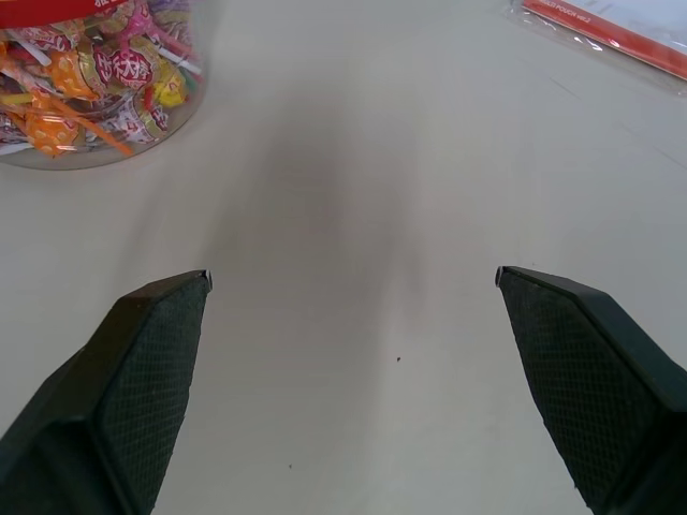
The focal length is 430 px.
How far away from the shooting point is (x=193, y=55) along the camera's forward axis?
22.9 centimetres

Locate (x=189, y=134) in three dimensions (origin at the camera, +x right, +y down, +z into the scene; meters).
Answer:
(-0.084, -0.069, 0.245)

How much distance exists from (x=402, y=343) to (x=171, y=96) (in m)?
0.169

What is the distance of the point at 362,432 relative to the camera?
16.7 cm

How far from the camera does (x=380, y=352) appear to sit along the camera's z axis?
0.608ft

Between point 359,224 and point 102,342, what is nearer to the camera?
point 102,342

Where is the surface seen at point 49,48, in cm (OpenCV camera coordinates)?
(-11.2, -8.1, 16.6)

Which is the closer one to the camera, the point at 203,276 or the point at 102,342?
the point at 102,342

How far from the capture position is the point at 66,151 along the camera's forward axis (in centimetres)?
20.7

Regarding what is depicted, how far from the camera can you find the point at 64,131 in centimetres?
19.7

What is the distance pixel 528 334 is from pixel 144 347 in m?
0.074

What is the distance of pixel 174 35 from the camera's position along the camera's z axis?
20.7 cm

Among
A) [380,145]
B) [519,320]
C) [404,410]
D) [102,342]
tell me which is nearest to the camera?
[102,342]

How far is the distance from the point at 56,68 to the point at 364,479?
203 mm

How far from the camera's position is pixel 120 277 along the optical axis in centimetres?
19.5

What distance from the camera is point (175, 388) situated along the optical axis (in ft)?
0.260

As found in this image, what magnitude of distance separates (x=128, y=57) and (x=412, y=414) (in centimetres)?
19.5

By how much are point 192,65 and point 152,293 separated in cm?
19.1

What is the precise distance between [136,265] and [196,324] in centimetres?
12.4

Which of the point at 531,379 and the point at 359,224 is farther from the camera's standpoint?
the point at 359,224

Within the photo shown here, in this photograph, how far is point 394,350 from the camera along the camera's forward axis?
186 millimetres

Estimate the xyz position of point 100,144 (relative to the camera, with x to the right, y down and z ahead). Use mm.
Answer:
(-115, -54, 207)

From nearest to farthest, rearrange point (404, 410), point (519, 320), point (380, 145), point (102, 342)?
point (102, 342) < point (519, 320) < point (404, 410) < point (380, 145)
